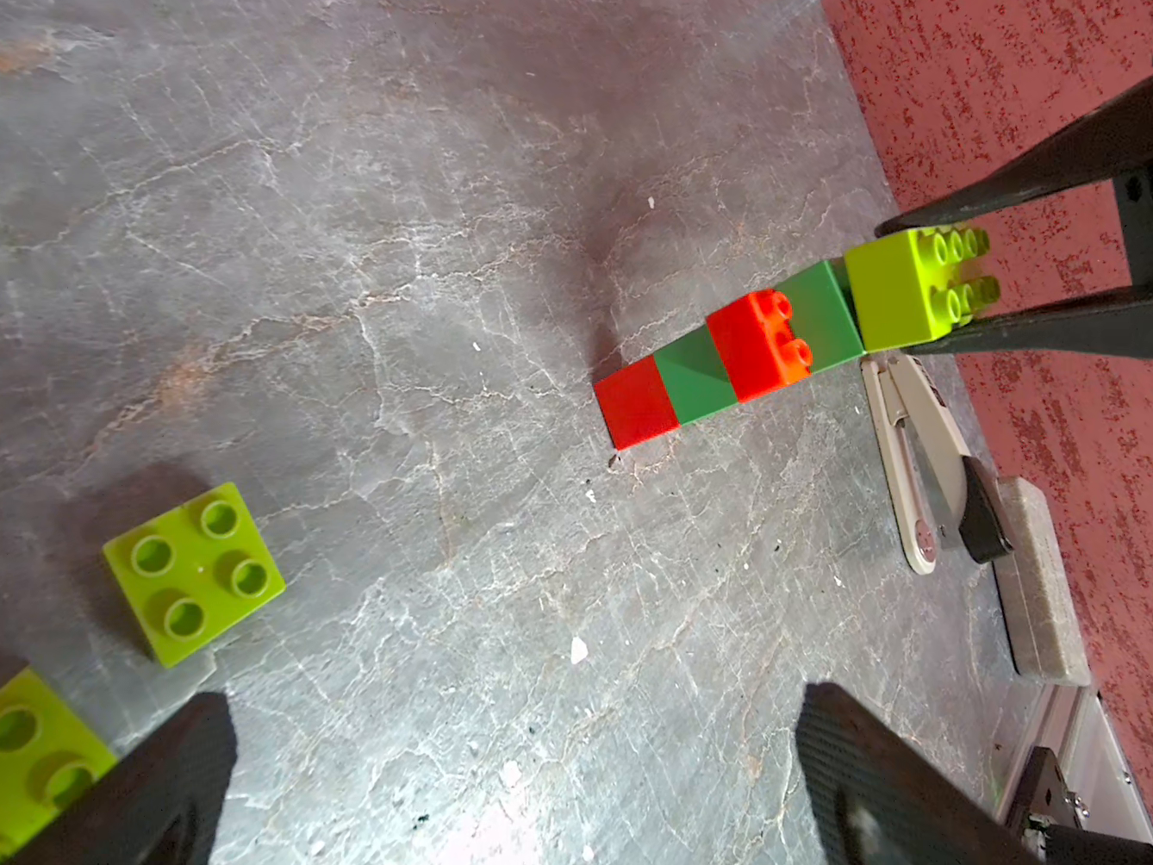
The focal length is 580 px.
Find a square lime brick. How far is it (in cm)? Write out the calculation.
Position in the image: (192, 566)
Edges: (166, 513), (225, 629)
Size in the image = √((225 − 166)² + (629 − 513)²) = 130 px
Actual size ≈ 3.1 cm
Depth = focal length × actual size ÷ size in the image = 580 × 3.1 ÷ 130 = 13.8 cm
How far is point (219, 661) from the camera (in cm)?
15.9
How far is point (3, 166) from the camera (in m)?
0.160
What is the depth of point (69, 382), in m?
0.156
